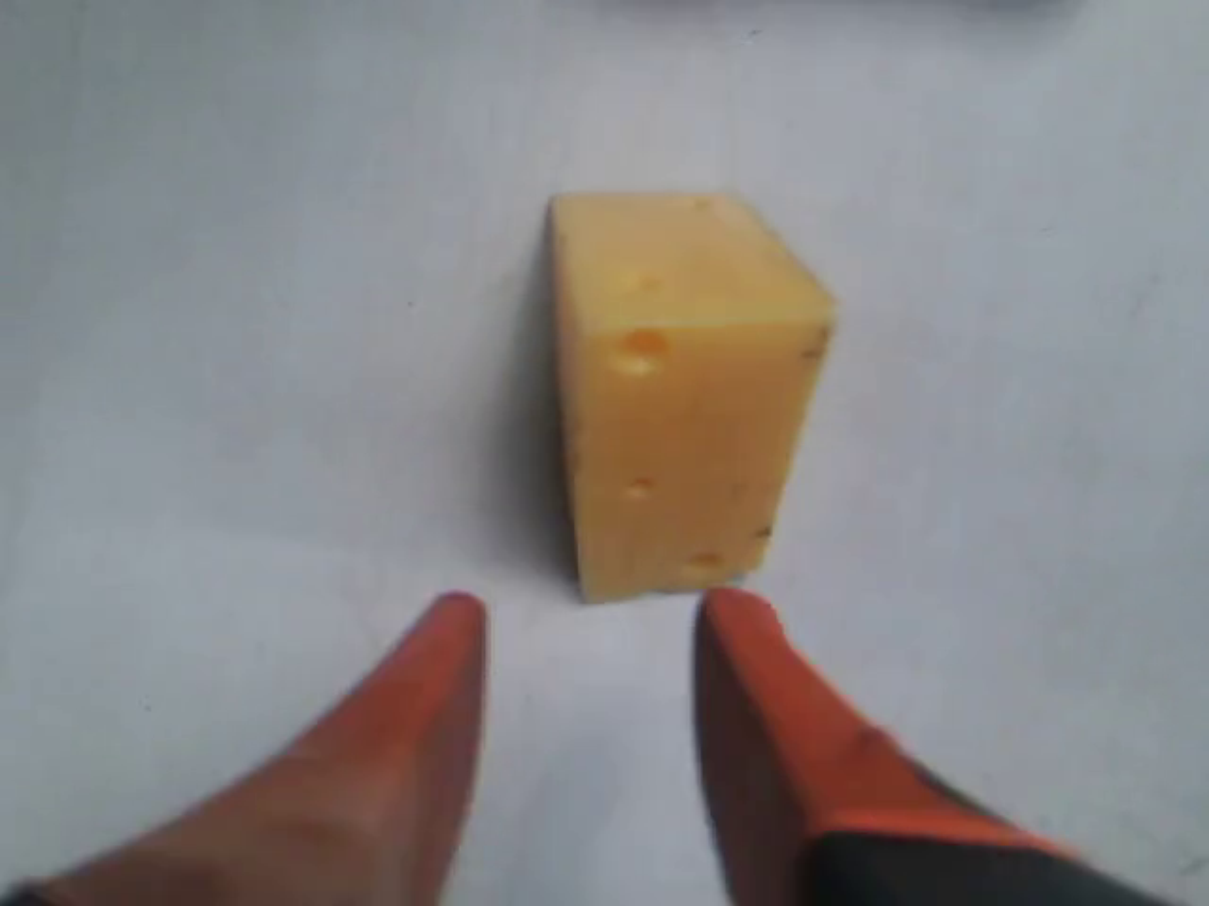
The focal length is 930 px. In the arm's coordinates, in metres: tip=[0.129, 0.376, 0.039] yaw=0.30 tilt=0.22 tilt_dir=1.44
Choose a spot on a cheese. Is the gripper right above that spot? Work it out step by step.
Cheese: pixel (694, 329)
Going straight down, the gripper lands at: (577, 577)
Error right in the image ≈ 0.010 m
Error up in the image ≈ 0.043 m
Image right, in the arm's axes = (cos(yaw), sin(yaw)) = (cos(0.30), sin(0.30)) = (0.955, 0.296)
Image up, in the arm's axes = (-sin(yaw), cos(yaw)) = (-0.296, 0.955)
Move = error right × image right + error up × image up = 0.010 × (0.955, 0.296) + 0.043 × (-0.296, 0.955) = (-0.003, 0.044) m
Target = tip + move = (0.129, 0.376) + (-0.003, 0.044) = (0.126, 0.420) m
Length of the move = √((-0.003)² + 0.044²) = 0.044 m
Lined up (within 0.02 m)? 0.044 ≥ 0.02, so no
